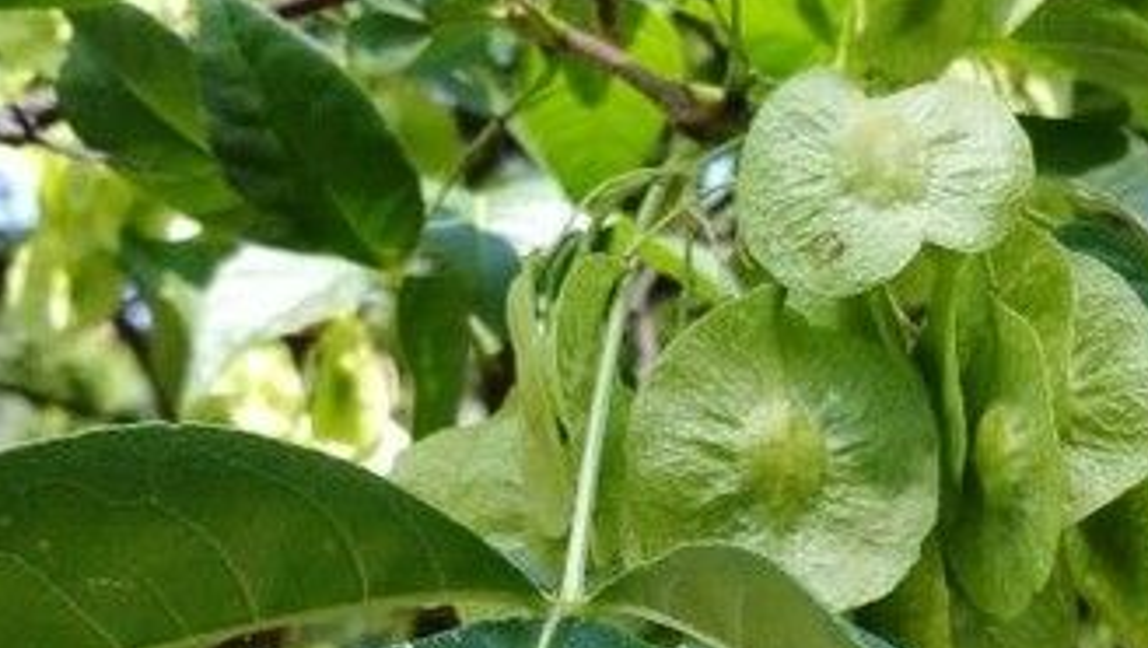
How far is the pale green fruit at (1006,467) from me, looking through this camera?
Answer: About 265 mm
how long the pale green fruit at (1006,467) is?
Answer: About 23 mm
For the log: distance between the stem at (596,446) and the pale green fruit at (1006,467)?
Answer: About 30 mm
